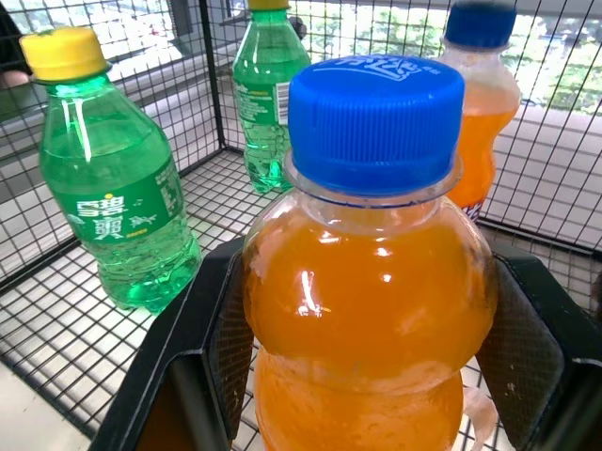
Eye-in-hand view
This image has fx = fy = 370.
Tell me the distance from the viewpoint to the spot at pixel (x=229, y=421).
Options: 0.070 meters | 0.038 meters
0.070 meters
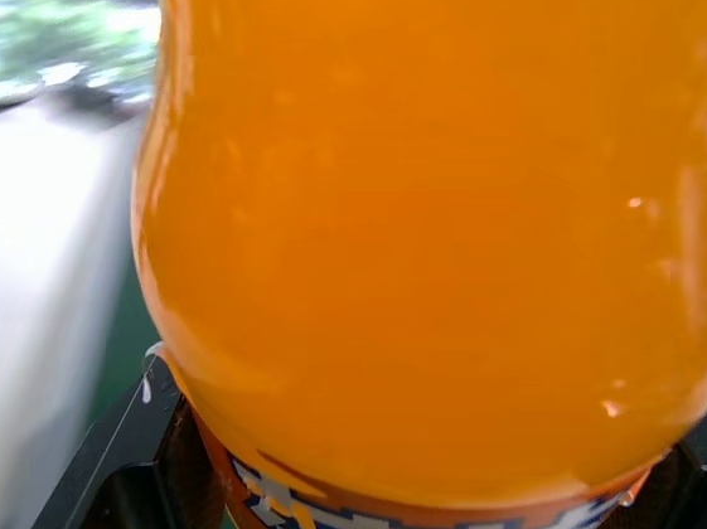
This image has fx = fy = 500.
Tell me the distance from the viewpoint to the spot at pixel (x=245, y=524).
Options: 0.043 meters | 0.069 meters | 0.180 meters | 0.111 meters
0.069 meters
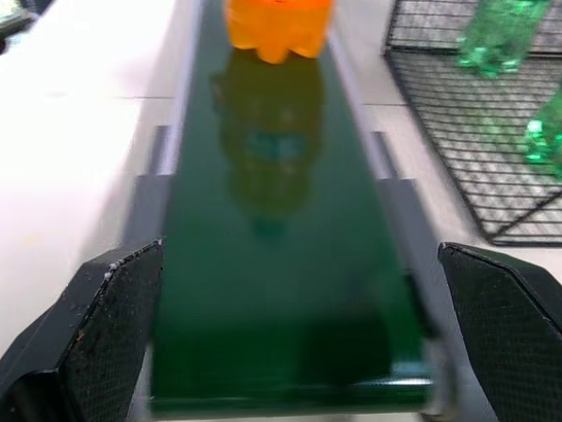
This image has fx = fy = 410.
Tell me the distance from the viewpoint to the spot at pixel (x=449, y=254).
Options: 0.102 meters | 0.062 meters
0.102 meters
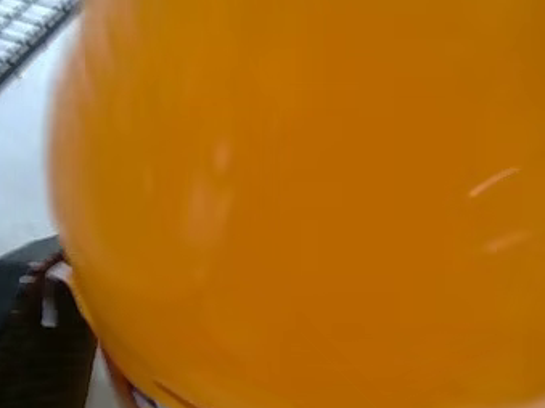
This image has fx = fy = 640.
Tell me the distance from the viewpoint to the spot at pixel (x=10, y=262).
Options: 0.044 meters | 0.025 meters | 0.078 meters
0.078 meters
